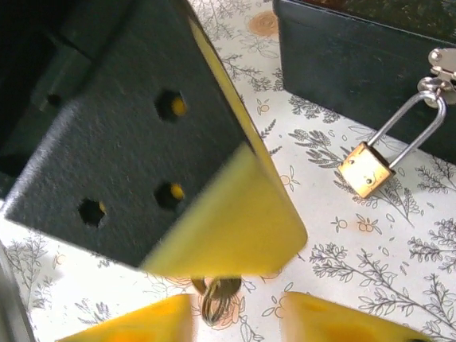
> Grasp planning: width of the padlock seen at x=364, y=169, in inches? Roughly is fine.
1in.
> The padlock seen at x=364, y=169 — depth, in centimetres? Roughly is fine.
20cm.
